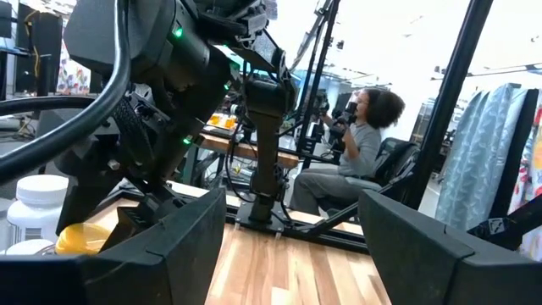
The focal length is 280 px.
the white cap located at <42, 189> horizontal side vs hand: left
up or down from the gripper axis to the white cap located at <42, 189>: down
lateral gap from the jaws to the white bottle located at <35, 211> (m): 0.290 to the left
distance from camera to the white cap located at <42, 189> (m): 0.323
